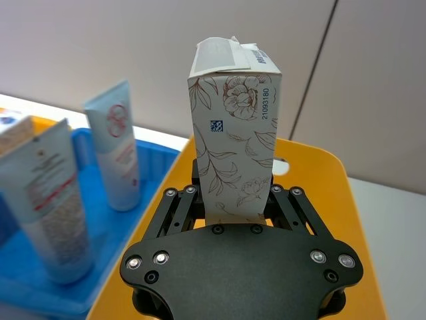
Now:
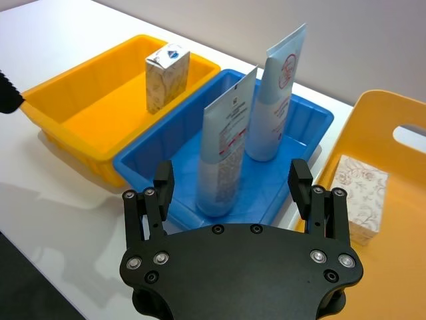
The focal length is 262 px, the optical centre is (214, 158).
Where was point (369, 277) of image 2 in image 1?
hidden
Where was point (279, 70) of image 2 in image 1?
[104, 120]
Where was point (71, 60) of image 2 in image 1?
out of view
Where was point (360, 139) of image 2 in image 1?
hidden
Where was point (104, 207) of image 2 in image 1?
out of view
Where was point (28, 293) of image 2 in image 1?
out of view
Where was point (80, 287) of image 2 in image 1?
out of view
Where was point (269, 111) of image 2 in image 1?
[110, 159]
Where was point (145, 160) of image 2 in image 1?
out of view
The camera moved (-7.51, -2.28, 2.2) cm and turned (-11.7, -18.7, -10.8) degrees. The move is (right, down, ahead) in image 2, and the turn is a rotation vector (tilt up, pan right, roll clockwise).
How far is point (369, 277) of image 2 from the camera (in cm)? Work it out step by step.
Match in image 1: hidden, so can't triangulate
Estimated depth ≈ 29.4 cm
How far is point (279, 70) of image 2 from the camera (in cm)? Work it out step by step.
Match in image 1: (104, 120)
Lens distortion: small
Without the rotation = (104, 120) rotated by (11.7, 18.7, 10.8) degrees = (205, 56)
Disparity in x = 205 − 279 = -74 px
Pixels from centre = 205 − 214 = -9 px
Depth = (focal length × move right − pixels from centre × move ahead) ÷ disparity = (262 × (-7.51) − (-9) × 2.2) ÷ (-74) = (-1967.62 − (-19.8)) ÷ (-74) = -1947.82 ÷ (-74) = 26.3 cm
